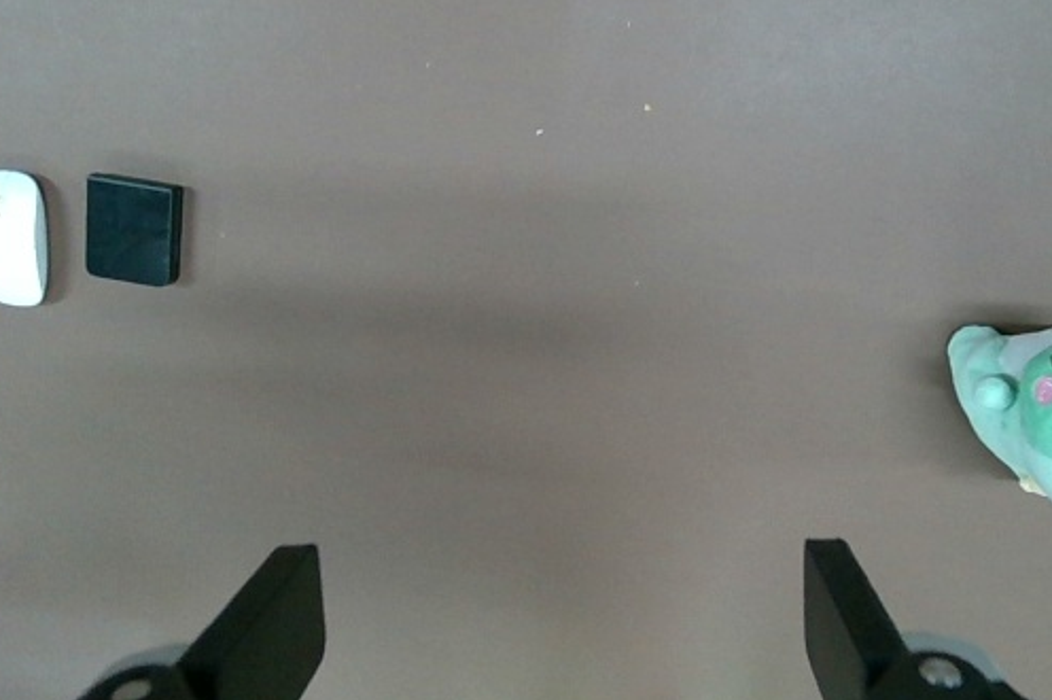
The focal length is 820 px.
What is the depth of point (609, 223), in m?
0.631
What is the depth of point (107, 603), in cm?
74.2
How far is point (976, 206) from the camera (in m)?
0.602
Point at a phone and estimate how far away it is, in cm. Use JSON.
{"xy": [134, 230], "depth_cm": 65.0}
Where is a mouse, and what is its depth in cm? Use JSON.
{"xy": [9, 238], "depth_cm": 66.5}
